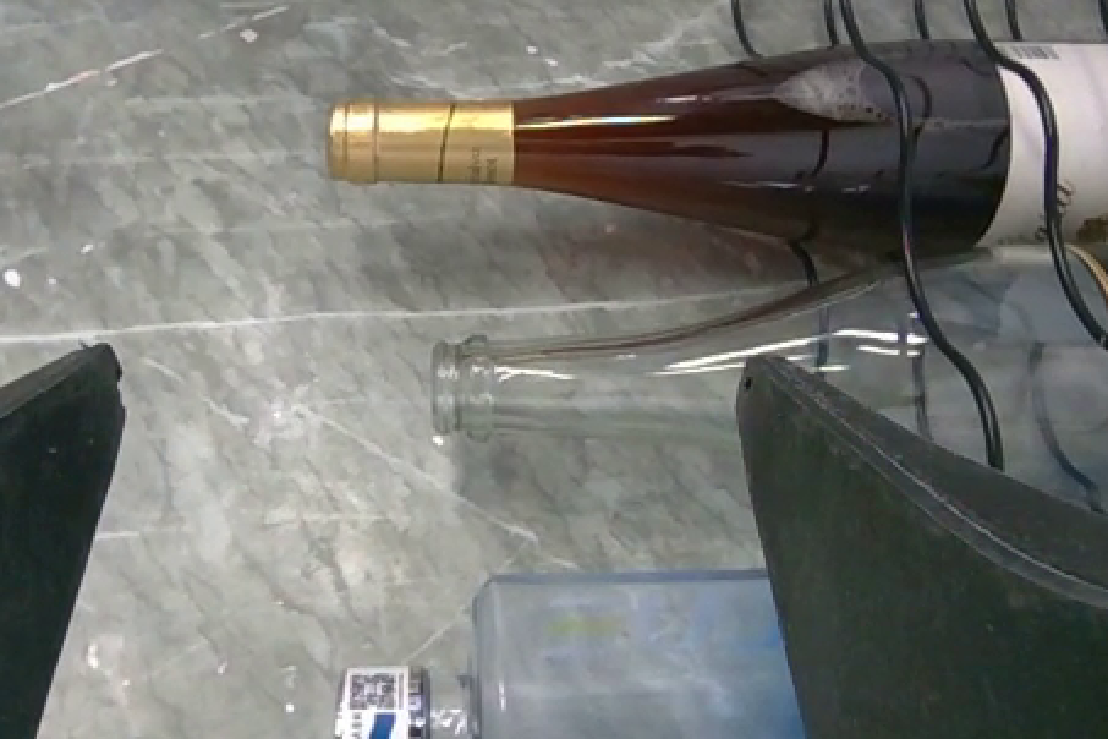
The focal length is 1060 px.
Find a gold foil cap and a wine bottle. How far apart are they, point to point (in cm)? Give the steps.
Gold foil cap: at (397, 143), depth: about 35.5 cm
Wine bottle: at (752, 145), depth: about 34.6 cm
Gap in the image plane: about 11.6 cm
Depth gap = 35.5 - 34.6 = 0.9 cm
Straight-line distance = sqrt(gap in the image plane^2 + depth gap^2) = sqrt(11.6^2 + 0.9^2) = 11.6 cm
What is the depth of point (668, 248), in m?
0.403
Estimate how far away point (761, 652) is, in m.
0.256
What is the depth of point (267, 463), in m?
0.358
